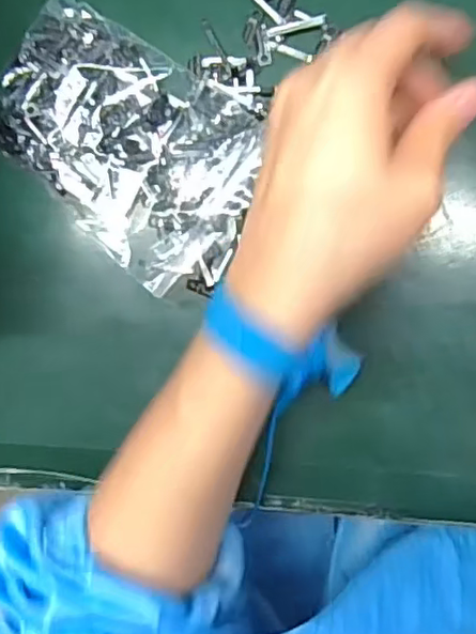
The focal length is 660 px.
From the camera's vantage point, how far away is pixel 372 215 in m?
0.238

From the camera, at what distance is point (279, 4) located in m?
0.323

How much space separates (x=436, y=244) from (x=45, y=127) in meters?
0.202

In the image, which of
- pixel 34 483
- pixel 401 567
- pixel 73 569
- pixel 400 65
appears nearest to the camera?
pixel 400 65

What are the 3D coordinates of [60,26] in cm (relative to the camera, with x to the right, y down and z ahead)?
(-9.0, -14.7, 33.1)

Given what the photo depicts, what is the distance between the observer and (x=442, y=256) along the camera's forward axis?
0.321 meters

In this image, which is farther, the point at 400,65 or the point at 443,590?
the point at 443,590

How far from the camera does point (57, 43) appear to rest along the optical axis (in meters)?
0.330

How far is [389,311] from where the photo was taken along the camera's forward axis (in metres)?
0.323

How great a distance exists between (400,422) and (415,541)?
6.0 centimetres

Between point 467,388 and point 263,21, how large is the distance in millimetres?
207

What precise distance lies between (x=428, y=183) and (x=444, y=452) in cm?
14.7

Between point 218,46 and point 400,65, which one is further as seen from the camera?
point 218,46

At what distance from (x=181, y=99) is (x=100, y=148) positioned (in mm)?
47

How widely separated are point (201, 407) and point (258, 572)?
244mm

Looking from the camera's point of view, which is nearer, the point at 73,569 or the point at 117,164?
the point at 73,569

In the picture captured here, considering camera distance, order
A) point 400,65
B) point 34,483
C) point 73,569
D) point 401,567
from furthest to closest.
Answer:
1. point 34,483
2. point 401,567
3. point 73,569
4. point 400,65

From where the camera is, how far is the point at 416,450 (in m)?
0.328

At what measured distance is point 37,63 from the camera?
32.9 centimetres

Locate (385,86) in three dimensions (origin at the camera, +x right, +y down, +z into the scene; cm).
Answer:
(5.3, -8.3, 23.5)

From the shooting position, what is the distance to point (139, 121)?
329 millimetres

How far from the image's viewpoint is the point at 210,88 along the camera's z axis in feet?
1.070

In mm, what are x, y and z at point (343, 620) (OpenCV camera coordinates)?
(42, 121, 269)
